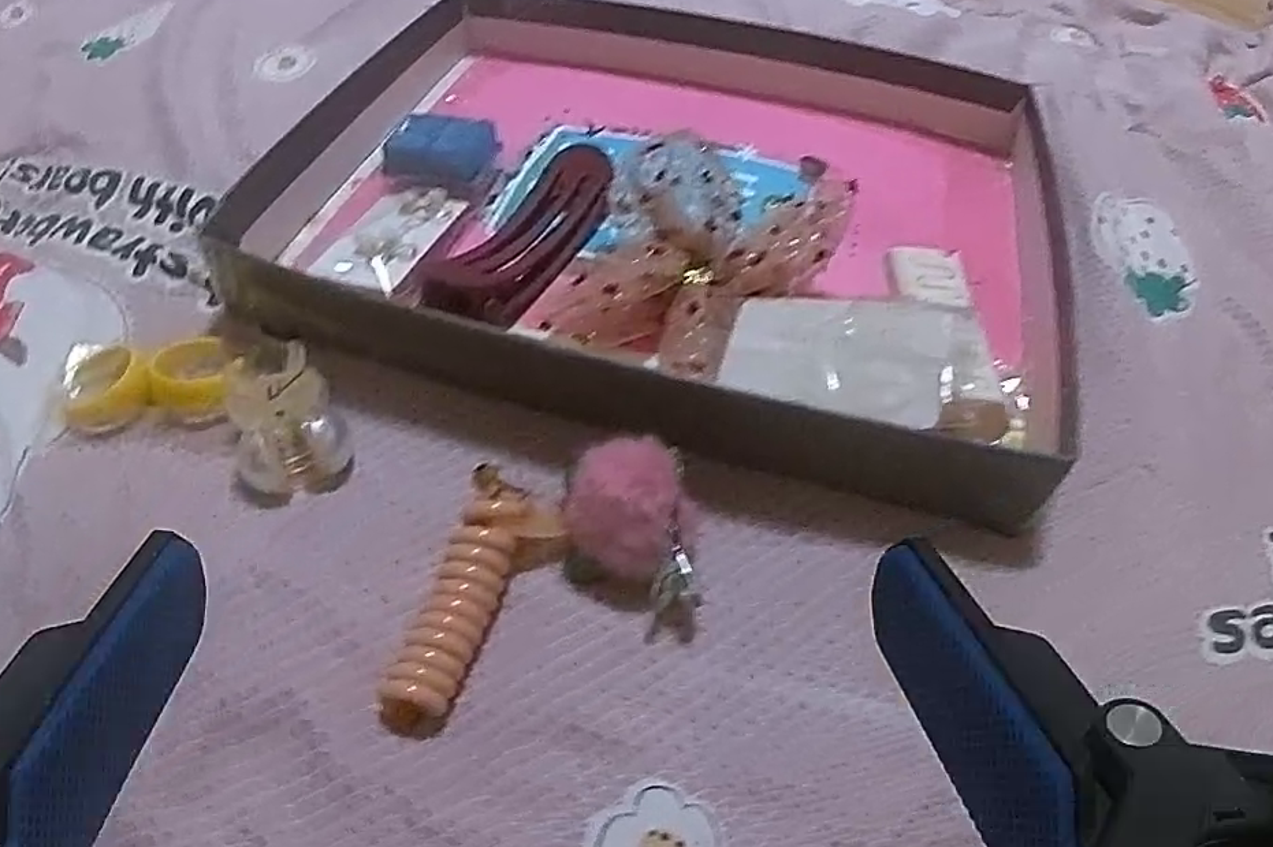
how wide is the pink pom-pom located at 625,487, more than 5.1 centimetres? Nope
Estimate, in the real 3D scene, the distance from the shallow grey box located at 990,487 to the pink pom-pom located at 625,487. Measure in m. 0.109 metres
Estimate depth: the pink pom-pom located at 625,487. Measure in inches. 8.6 inches
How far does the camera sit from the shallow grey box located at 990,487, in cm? 21.6 centimetres
